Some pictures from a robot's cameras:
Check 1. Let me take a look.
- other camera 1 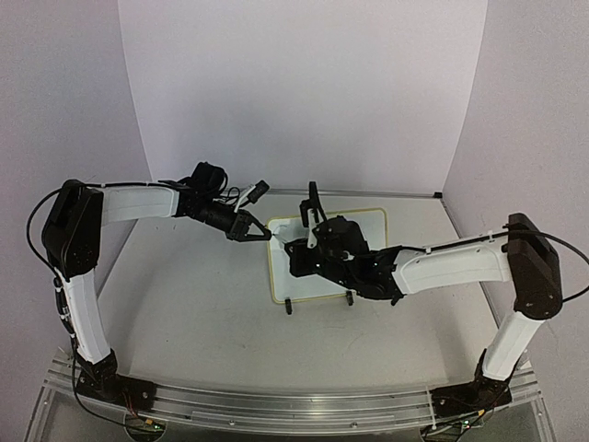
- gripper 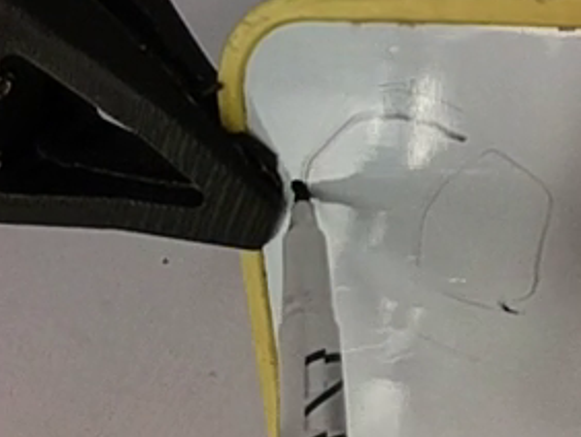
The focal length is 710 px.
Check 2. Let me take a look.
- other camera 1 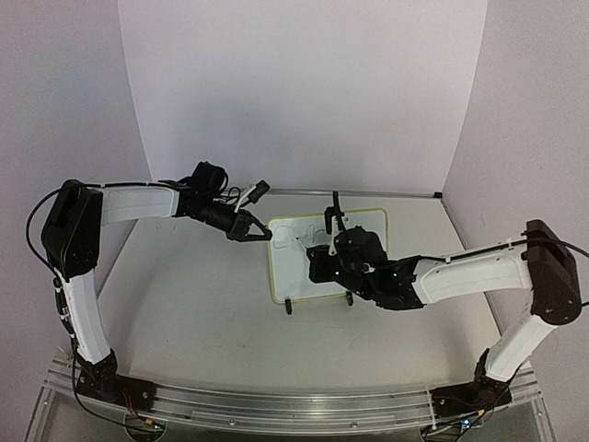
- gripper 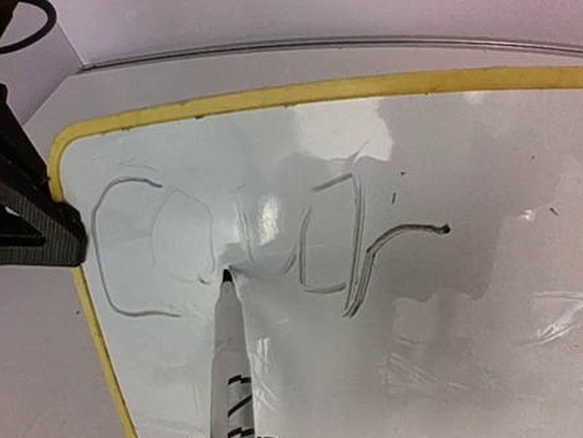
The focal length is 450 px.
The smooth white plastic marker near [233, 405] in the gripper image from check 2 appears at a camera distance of 0.098m.
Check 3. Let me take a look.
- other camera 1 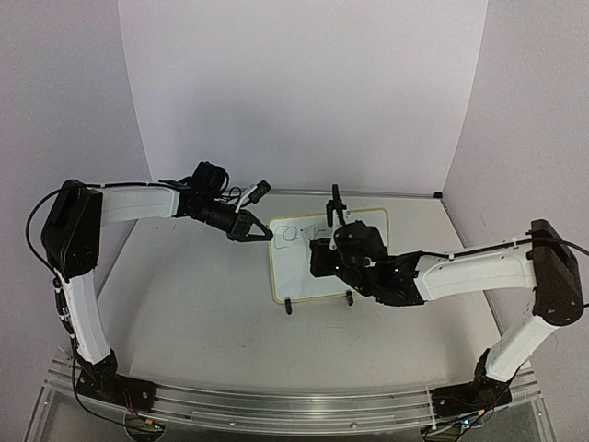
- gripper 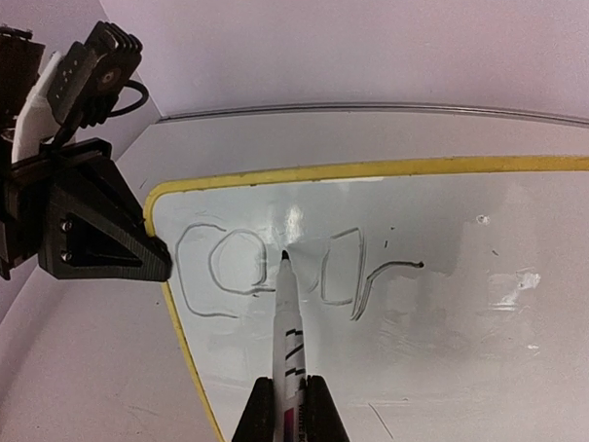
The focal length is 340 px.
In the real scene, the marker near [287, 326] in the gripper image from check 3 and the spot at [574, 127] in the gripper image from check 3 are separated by 0.507m, point to point.
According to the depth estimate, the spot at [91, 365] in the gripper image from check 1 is 0.341m from the camera.
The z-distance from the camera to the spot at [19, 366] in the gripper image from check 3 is 0.345m.
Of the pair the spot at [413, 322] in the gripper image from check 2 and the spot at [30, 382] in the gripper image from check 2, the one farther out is the spot at [30, 382] in the gripper image from check 2.
